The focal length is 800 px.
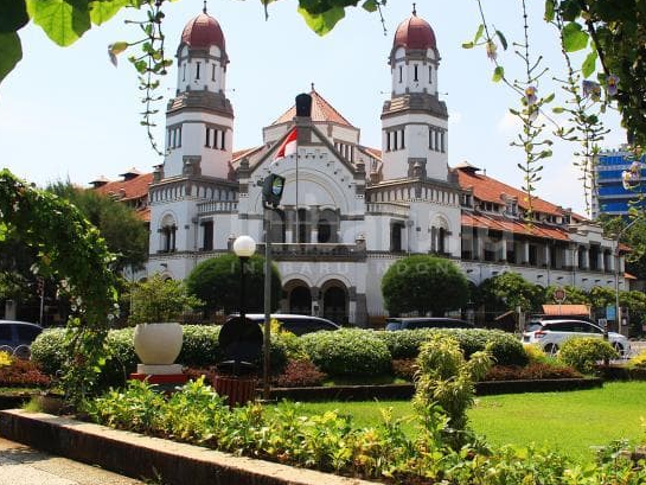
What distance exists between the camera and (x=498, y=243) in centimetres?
6268

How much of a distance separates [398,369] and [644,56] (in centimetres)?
1387

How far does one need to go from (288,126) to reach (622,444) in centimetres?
5670

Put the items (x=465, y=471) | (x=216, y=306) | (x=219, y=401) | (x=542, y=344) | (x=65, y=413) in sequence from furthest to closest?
(x=216, y=306), (x=542, y=344), (x=65, y=413), (x=219, y=401), (x=465, y=471)

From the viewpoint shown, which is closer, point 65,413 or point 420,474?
point 420,474

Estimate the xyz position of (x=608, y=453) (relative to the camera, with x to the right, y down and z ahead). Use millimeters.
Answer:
(1888, 1395, 5227)

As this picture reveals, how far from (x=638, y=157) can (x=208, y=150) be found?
56749mm

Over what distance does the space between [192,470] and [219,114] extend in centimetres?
5490

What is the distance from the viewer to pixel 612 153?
440 centimetres

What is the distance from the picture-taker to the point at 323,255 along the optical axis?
5236cm

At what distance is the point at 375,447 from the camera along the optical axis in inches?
235

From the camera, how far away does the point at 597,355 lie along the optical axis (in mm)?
20373

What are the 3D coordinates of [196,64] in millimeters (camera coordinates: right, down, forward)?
(-9166, -12905, 58870)

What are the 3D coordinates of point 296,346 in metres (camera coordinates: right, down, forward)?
(-0.57, 2.31, 17.89)

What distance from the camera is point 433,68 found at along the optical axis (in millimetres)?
57135

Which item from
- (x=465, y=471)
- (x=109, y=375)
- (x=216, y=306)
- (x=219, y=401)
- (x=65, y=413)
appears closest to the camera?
(x=465, y=471)

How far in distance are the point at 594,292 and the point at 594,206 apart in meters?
57.3

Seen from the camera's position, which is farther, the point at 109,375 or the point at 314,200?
the point at 314,200

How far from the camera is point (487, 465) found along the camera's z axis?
5266mm

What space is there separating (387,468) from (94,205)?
5097 centimetres

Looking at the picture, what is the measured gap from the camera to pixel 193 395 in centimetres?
847

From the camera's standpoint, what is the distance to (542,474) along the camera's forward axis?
5036mm

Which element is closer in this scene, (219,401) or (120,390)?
(219,401)
